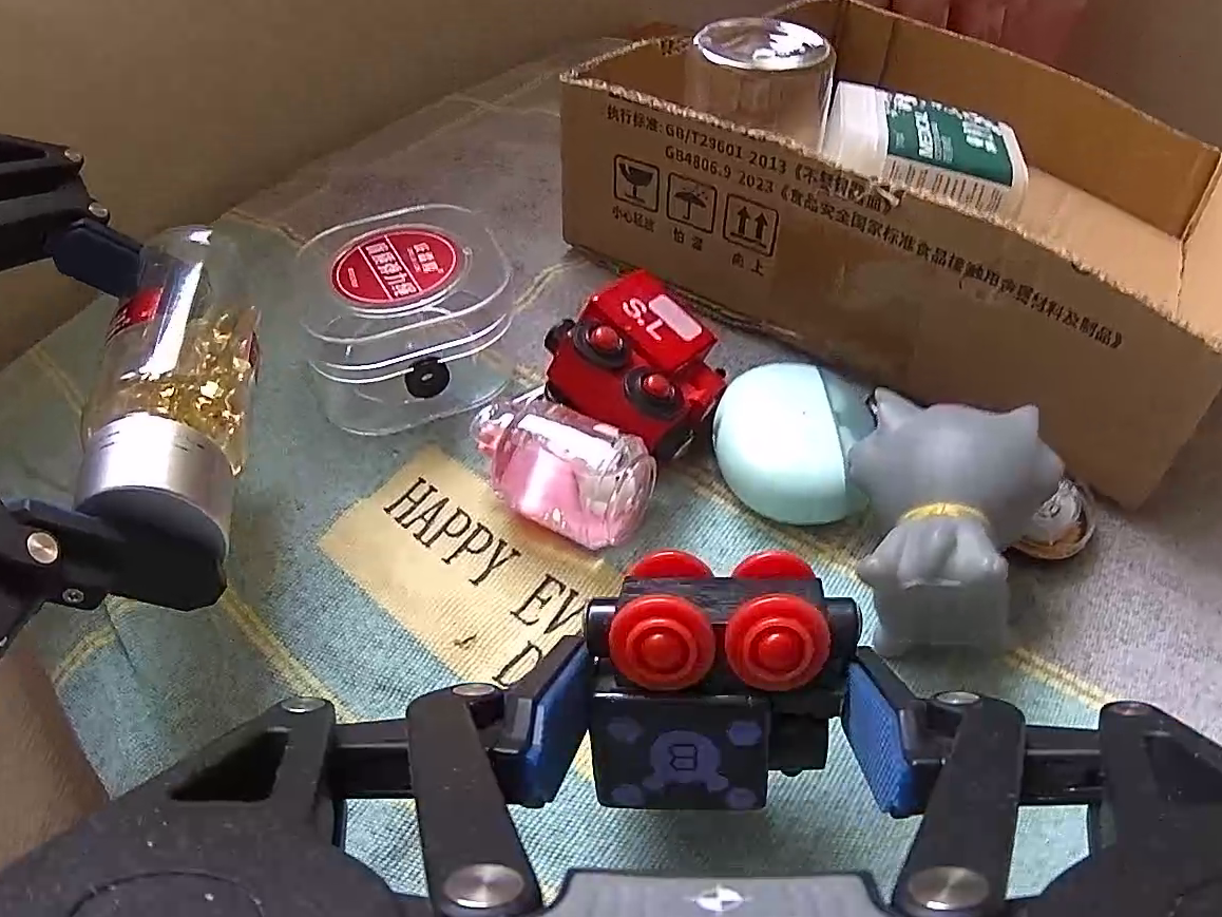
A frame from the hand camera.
**Question:** What's the grasp width for the bottle at (x=584, y=479) in mm?
**Answer:** 32

**Question:** Say the depth of the green label at (x=923, y=131). [mm]
**Answer:** 294

**Question:** Tell me the distance from the camera to the red label at (x=389, y=265). [mm]
**Answer:** 235

